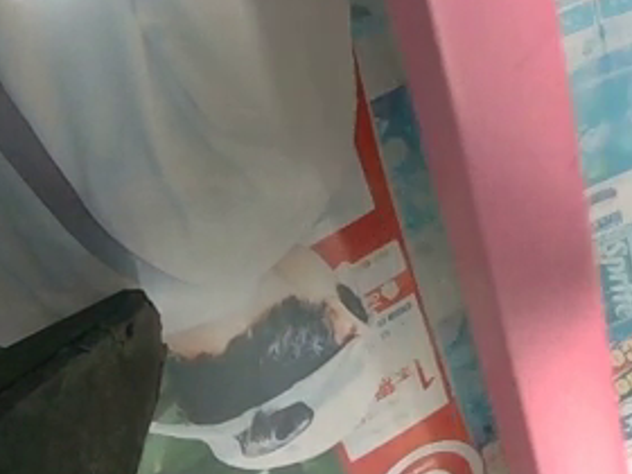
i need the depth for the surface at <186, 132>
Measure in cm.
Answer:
14.3
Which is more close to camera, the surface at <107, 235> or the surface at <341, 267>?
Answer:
surface at <107, 235>
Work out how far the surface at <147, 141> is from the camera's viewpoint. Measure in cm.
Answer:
14.1
